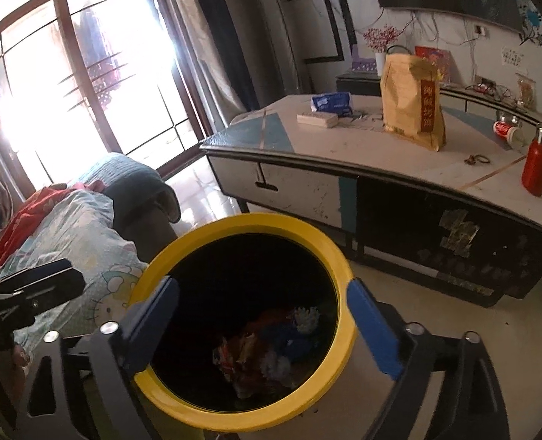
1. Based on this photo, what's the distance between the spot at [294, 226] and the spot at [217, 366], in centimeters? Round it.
28 centimeters.
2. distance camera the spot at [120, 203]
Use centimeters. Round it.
75 centimeters.
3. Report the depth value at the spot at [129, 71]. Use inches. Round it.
53 inches.
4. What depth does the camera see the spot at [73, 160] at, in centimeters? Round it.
127 centimeters.
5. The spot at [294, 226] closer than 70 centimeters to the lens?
Yep.
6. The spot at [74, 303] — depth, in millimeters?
191 millimeters.
